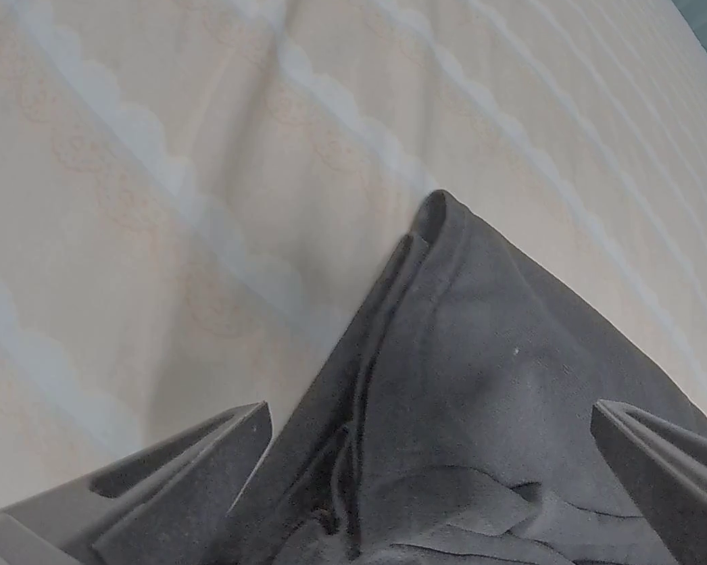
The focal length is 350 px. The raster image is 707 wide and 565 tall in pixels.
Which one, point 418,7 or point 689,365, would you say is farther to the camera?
point 689,365

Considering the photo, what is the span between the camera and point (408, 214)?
148 mm

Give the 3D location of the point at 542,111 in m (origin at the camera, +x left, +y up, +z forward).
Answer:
(-0.123, 0.114, 0.192)

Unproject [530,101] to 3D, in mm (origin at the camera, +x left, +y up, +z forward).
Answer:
(-113, 119, 190)

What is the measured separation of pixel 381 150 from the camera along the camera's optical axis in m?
0.148

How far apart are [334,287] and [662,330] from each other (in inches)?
10.27

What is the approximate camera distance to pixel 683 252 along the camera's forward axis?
0.241 m

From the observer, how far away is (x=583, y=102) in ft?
0.701

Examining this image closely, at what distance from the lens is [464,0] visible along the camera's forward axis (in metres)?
0.183

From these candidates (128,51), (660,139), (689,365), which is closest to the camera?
(128,51)

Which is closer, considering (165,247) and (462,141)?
(165,247)

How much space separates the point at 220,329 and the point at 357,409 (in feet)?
0.181

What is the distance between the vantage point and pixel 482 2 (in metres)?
0.191

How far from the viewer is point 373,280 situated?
14.0 cm

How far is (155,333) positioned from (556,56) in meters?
0.314

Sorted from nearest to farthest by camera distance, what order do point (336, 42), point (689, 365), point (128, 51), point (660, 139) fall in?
point (128, 51)
point (336, 42)
point (689, 365)
point (660, 139)

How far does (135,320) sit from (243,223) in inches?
1.94

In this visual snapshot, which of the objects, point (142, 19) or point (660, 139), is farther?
point (660, 139)

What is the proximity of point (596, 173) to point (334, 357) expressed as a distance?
8.73 inches

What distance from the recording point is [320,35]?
14.4 cm

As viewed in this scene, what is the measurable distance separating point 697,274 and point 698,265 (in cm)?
1.4

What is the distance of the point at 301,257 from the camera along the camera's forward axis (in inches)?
5.17

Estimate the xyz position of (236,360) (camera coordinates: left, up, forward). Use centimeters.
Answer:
(4.0, -2.7, 12.0)
